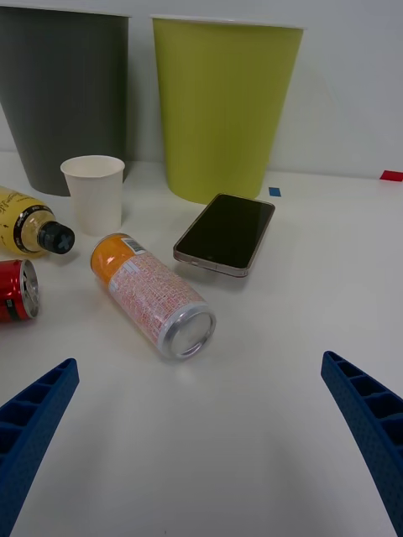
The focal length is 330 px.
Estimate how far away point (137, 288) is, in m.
0.269
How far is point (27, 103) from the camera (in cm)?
41.5
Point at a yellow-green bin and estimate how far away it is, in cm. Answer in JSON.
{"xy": [222, 101], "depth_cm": 40.8}
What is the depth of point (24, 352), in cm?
26.6
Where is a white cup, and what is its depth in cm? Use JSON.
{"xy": [96, 189], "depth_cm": 36.7}
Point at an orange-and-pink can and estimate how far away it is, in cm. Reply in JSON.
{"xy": [165, 308], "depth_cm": 24.8}
